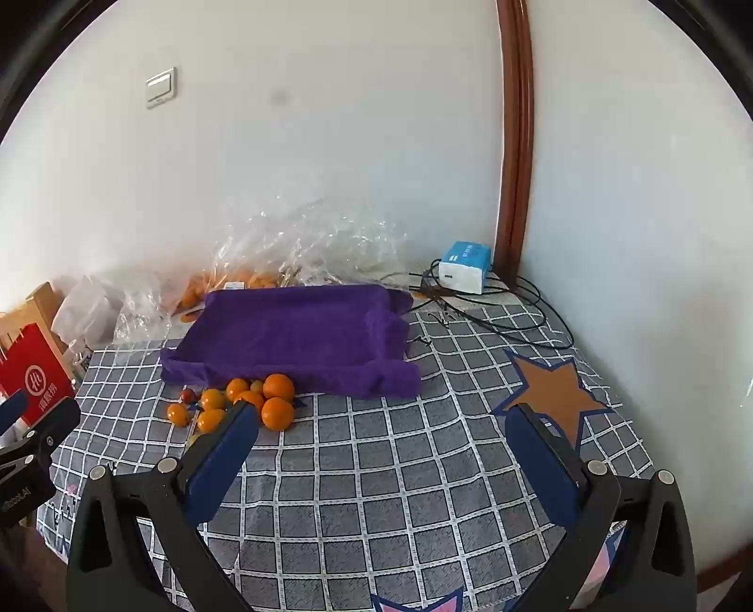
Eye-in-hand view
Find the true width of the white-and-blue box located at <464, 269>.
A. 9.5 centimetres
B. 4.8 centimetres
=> A
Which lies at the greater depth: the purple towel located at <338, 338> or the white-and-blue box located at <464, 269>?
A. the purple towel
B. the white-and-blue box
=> B
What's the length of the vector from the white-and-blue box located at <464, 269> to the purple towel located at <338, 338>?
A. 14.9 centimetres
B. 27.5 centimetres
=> B
